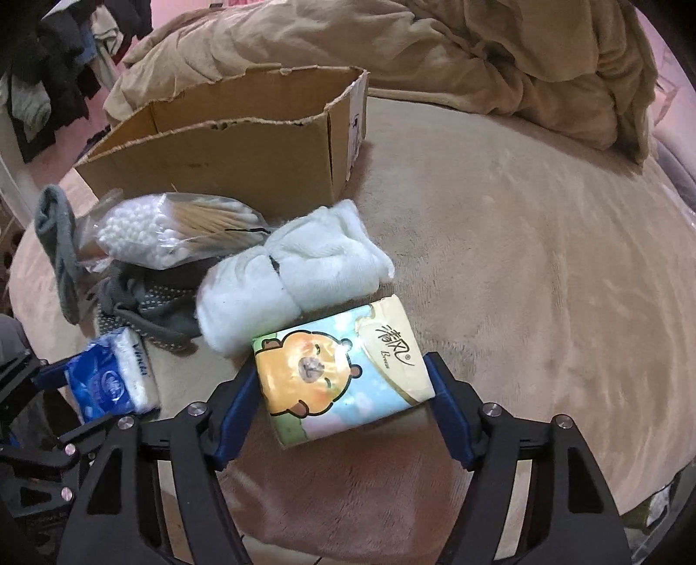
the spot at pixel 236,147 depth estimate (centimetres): 11
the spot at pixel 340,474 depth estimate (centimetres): 10
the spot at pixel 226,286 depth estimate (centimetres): 11
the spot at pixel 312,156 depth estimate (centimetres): 11
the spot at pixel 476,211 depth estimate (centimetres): 17
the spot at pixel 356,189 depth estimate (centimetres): 18
